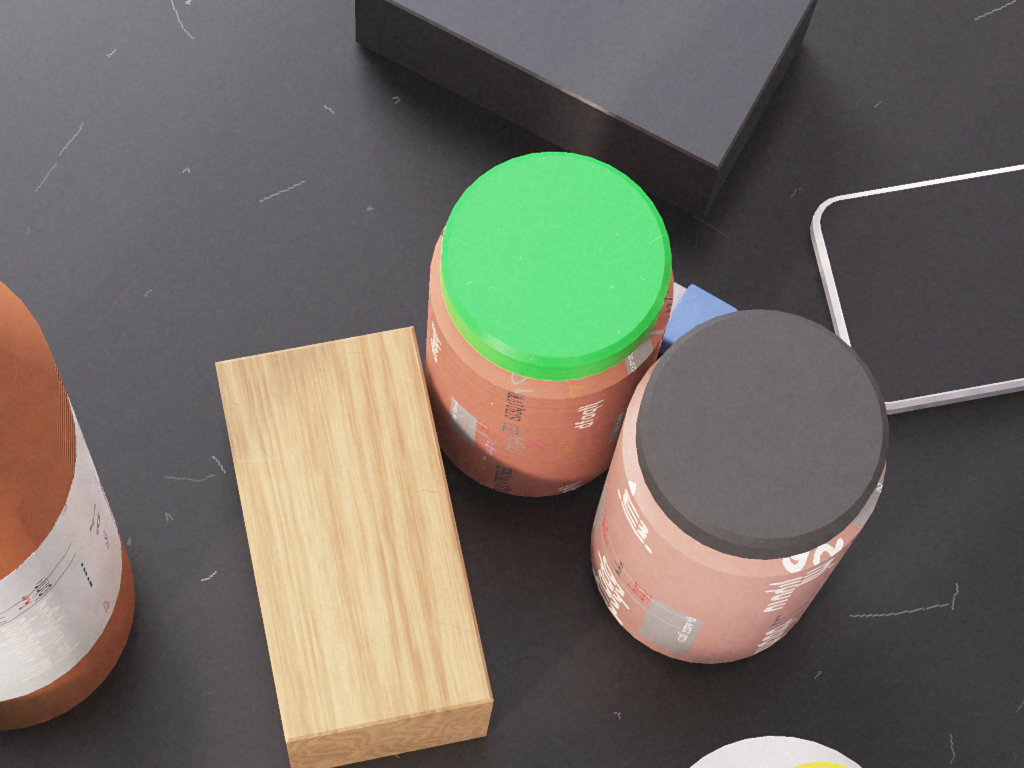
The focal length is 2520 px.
* **the jar near 544,320 observed depth:** 64.5 cm
* **estimated 3D distance, the block near 355,550 to the jar near 544,320:** 9.3 cm
* **depth at the spot at pixel 980,313:** 77.1 cm
* **camera range to the block near 355,550:** 69.2 cm
